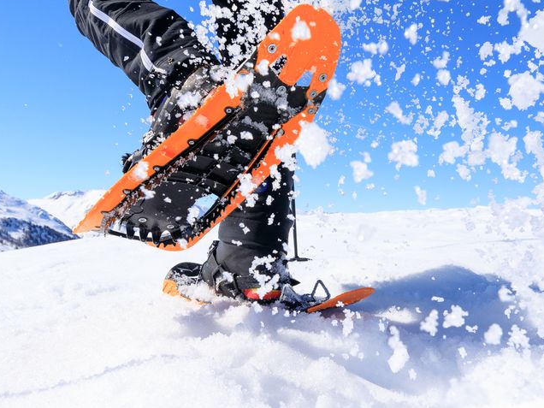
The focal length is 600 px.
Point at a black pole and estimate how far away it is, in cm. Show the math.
Pixel: (294, 229)
Edge pixels: (291, 193), (298, 260)
Size in pixels = √((298 - 291)² + (260 - 193)²) = 67 px
True size ≈ 19.0 cm
Depth = focal length × true size / size in pixels = 600 × 19.0 / 67 = 170.1 cm
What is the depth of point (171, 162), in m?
1.31
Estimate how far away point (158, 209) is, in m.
1.39
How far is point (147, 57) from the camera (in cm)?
131.9
